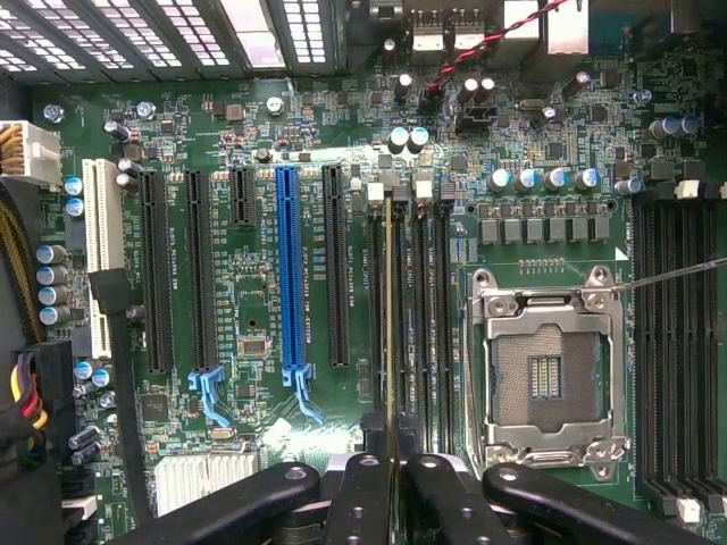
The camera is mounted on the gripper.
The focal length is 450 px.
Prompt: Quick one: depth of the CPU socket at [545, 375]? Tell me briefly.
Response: Roughly 208 mm.

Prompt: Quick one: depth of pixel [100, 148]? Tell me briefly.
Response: Roughly 203 mm.

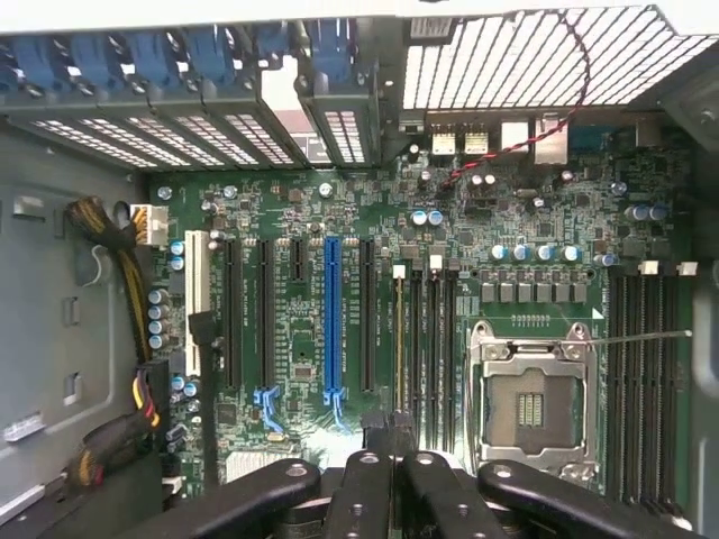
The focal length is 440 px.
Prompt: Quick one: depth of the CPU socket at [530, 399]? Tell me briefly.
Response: Roughly 258 mm.

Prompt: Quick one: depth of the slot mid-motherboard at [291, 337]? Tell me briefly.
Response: Roughly 270 mm.

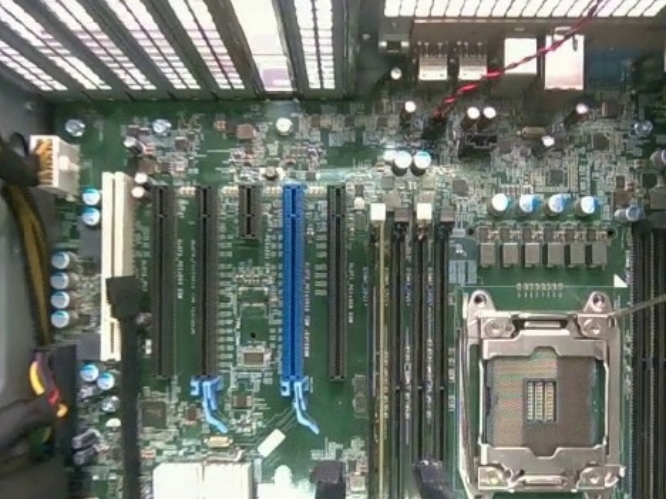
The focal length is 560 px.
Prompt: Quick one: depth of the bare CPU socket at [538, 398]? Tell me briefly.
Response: Roughly 256 mm.

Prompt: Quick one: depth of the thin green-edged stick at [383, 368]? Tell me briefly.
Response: Roughly 259 mm.

